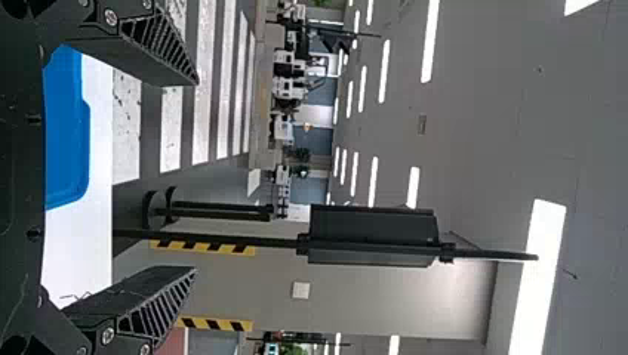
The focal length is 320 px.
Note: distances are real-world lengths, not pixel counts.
Question: need distance point [208, 117] to point [320, 272]
Round it.
Answer: 223 cm

Question: Estimate the distance between the camera and point [542, 65]. Round it.
Answer: 220 cm

Question: How far apart are point [246, 65] and point [202, 194] in real space, point to point? Round it.
Answer: 291 cm

Question: Estimate depth: point [596, 278]. Round it.
Answer: 168 cm

Question: Depth of point [202, 194] from the viewer? Round it.
Answer: 368 cm

